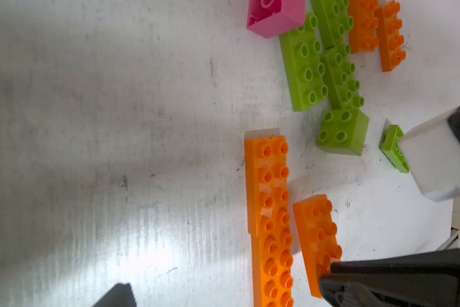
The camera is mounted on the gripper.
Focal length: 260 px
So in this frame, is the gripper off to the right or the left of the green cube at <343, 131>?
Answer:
left
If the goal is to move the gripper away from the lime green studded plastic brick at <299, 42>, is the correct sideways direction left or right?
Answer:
left
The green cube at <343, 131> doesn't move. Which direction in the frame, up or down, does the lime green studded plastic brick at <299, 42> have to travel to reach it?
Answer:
down
